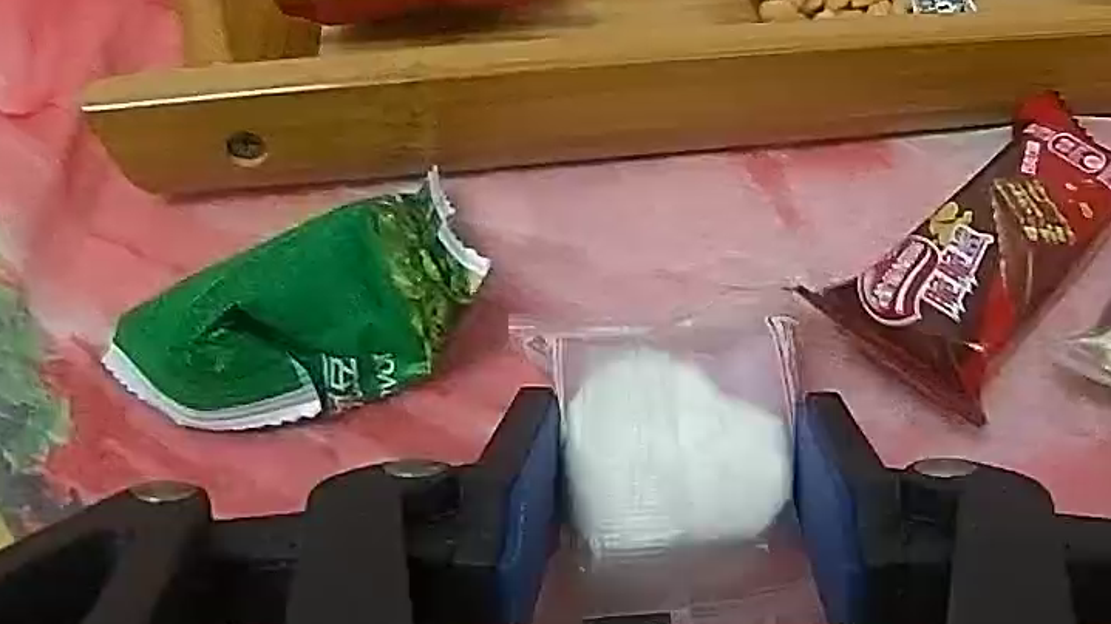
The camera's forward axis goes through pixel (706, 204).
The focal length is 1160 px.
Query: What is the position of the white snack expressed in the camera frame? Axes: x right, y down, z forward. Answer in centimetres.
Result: (-0.2, 3.8, 13.4)
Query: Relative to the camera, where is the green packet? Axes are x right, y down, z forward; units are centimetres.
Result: (-5.4, 2.7, 17.3)
